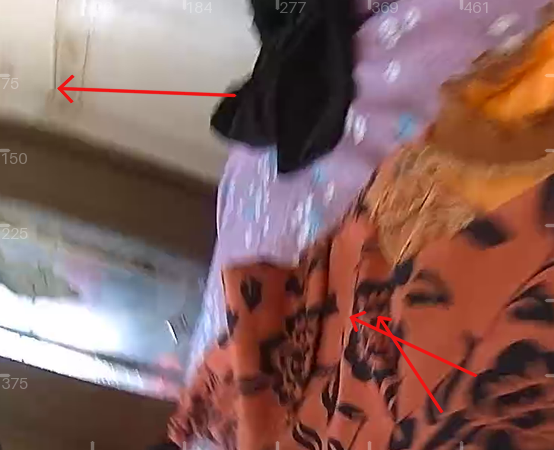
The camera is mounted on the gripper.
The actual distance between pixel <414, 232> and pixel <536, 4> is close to 0.183 metres.
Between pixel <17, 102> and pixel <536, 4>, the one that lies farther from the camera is pixel <17, 102>.
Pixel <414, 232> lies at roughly 0.241 metres from the camera.
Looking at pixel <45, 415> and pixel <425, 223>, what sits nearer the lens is pixel <425, 223>.
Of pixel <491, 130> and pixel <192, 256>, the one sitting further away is pixel <192, 256>.
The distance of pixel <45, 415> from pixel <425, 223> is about 0.986 metres.
